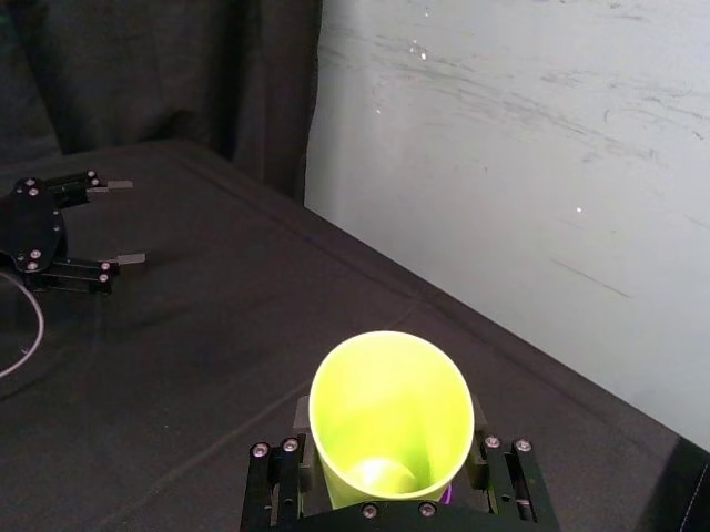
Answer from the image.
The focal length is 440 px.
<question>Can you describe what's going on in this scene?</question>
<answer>A black gripper at the bottom of the view has a bright yellow-green cup between its fingers, over a surface covered in dark cloth. Another black gripper reaches in from the left, with a pale cable looping below it. A scuffed, light grey wall or panel fills the upper right, and dark fabric hangs at the upper left.</answer>
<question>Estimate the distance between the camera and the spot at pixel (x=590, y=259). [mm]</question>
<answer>614 mm</answer>
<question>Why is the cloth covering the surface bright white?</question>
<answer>The cloth isn't white; it's dark, close to black.</answer>
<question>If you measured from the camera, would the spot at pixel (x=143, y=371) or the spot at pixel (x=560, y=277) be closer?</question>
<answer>the spot at pixel (x=143, y=371)</answer>
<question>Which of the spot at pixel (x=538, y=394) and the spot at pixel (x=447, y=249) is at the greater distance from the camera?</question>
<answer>the spot at pixel (x=447, y=249)</answer>
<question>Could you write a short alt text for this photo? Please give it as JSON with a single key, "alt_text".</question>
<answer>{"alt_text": "A bright yellow-green cup between the fingers of a black robot gripper, above a dark cloth surface beside a pale wall."}</answer>
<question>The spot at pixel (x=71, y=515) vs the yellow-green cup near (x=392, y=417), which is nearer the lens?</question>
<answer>the yellow-green cup near (x=392, y=417)</answer>
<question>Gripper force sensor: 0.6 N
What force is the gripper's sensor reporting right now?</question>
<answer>The gripper force sensor reads 0.6 N.</answer>
